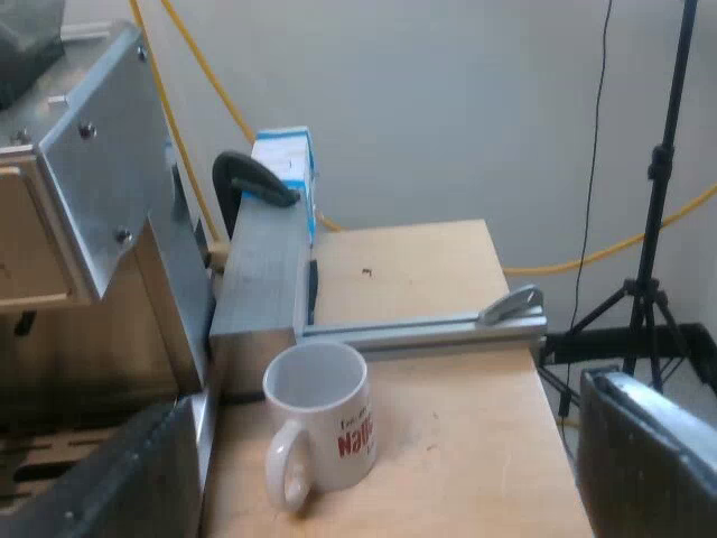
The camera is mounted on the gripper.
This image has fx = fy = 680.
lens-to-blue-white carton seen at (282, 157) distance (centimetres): 97.0
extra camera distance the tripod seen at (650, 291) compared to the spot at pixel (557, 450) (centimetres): 72.6
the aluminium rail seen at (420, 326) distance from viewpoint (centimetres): 68.2
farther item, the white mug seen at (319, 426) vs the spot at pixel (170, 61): spot at pixel (170, 61)
